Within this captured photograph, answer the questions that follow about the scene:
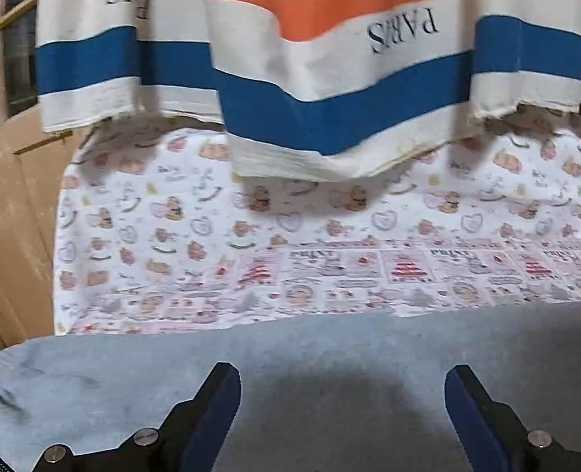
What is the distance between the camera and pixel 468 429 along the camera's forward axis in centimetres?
7.6

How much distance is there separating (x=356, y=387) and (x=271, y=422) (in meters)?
0.059

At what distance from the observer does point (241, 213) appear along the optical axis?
18.23 inches

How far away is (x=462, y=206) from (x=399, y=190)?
0.313 ft

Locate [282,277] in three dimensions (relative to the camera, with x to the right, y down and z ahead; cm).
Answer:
(-0.8, 4.4, 36.6)

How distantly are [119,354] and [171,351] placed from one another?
4.4 cm

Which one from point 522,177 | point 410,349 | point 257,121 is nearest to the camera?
point 410,349

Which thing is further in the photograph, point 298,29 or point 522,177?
point 522,177

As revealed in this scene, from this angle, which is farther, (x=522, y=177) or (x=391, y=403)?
(x=522, y=177)

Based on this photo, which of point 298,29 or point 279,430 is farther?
point 298,29

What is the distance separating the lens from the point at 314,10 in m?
0.318

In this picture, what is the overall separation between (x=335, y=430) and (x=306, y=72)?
0.328 meters

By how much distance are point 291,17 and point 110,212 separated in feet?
1.202

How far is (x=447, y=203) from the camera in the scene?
43.2 centimetres

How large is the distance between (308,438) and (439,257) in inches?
11.09

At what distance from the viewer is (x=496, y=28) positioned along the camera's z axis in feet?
0.812

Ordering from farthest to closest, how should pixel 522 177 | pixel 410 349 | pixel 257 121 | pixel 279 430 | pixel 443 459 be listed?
pixel 522 177, pixel 257 121, pixel 410 349, pixel 279 430, pixel 443 459

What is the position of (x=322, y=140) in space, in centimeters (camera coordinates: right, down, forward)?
(3.0, -9.9, 34.5)

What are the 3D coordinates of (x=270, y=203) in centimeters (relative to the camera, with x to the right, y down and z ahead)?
(-2.7, -4.4, 45.4)

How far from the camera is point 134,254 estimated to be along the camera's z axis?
503 mm

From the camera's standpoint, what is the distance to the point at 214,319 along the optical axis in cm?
32.3

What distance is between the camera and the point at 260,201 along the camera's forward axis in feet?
1.495

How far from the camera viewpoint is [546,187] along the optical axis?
1.280 ft
